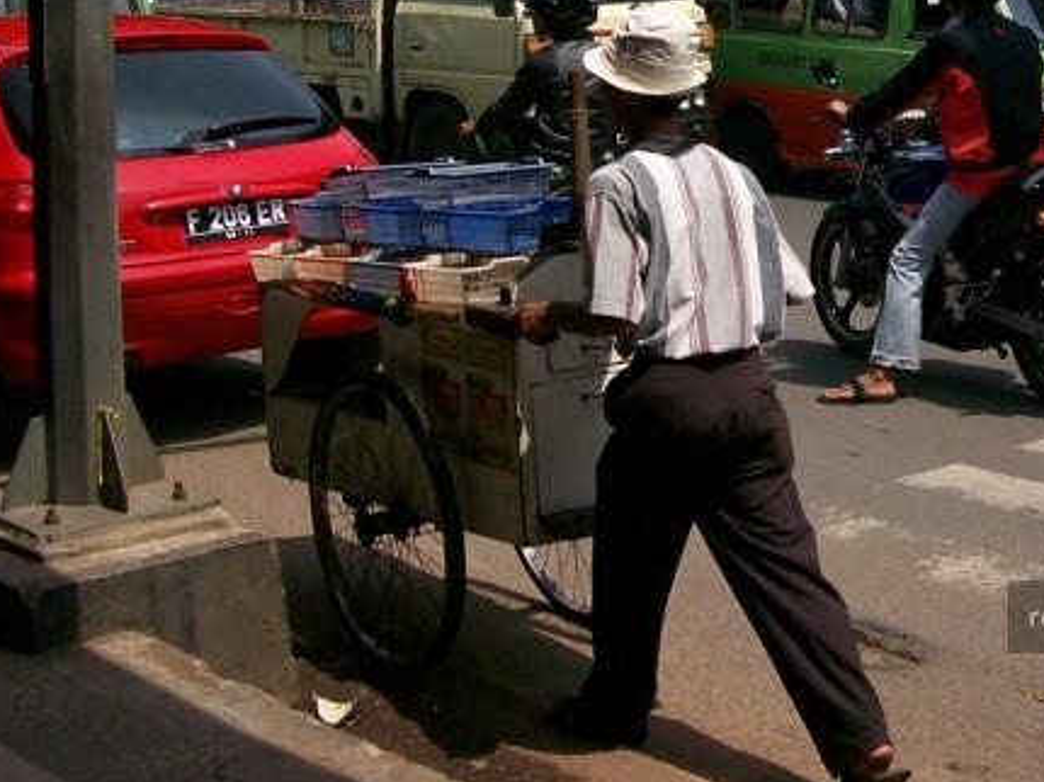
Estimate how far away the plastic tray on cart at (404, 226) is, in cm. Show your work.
Edges: (362, 218), (447, 218)
True size: about 22.3 cm
Size in pixels = 447 - 362 = 85 px
Focal length: about 2030 px
Distance from the camera = focal length * true size / size in pixels = 2030 * 22.3 / 85 = 532.6 cm
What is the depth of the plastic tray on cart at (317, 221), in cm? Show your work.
Edges: (289, 218), (344, 218)
True size: about 15.2 cm
Size in pixels = 344 - 289 = 55 px
Distance from the camera = focal length * true size / size in pixels = 2030 * 15.2 / 55 = 561.0 cm
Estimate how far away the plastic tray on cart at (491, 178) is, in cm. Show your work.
Edges: (432, 184), (554, 177)
True size: about 33.8 cm
Size in pixels = sqrt((554 - 432)^2 + (184 - 177)^2) = 122 px
Distance from the camera = focal length * true size / size in pixels = 2030 * 33.8 / 122 = 562.4 cm
